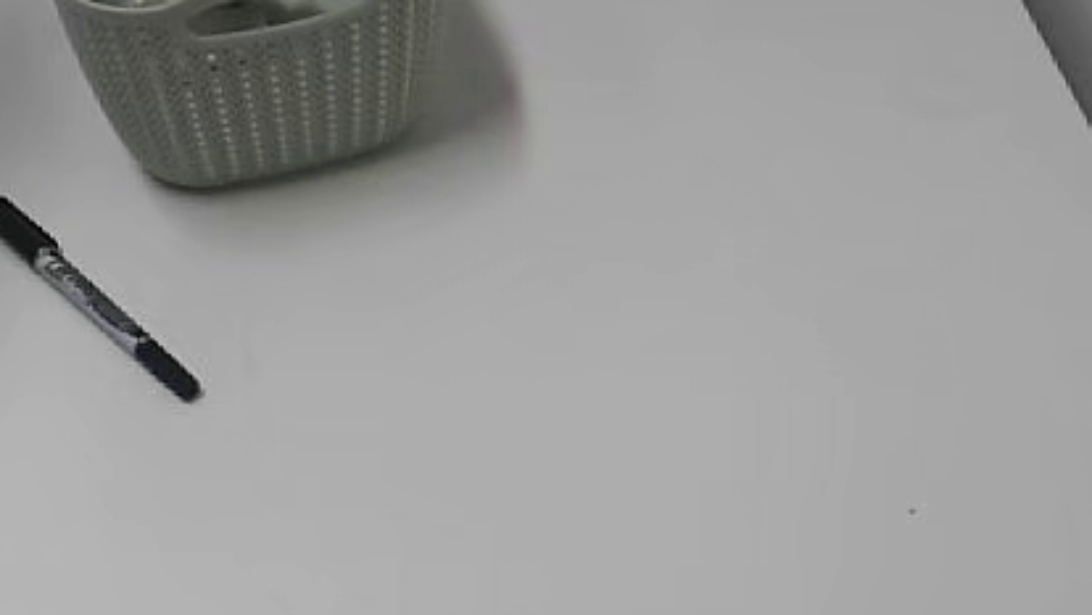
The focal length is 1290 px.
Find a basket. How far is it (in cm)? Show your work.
Position in the image: (254, 27)
Endpoints: (69, 38), (441, 38)
Span in pixels = 441 - 69 = 372 px
True span ~ 13.9 cm
Depth = focal length * true span / span in pixels = 1290 * 13.9 / 372 = 48.2 cm
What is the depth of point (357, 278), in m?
0.482
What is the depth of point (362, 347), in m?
0.462
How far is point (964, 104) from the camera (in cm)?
52.1
